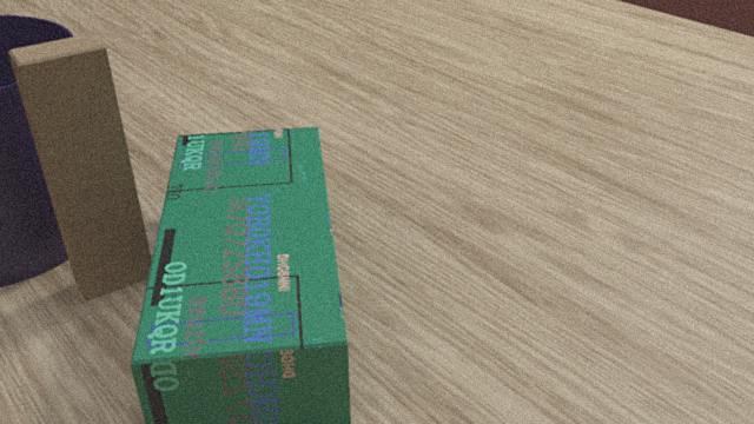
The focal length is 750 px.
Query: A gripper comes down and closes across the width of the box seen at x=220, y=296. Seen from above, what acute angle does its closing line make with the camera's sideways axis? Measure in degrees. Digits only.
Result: 7
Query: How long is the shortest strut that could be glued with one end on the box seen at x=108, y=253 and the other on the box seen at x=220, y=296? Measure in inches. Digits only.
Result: 0.3
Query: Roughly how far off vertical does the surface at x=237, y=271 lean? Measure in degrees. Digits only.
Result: 90
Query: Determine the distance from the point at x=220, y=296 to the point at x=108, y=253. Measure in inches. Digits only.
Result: 2.7
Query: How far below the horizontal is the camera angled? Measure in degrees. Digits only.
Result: 33
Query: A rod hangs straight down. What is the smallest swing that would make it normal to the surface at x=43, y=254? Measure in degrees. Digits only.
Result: 80
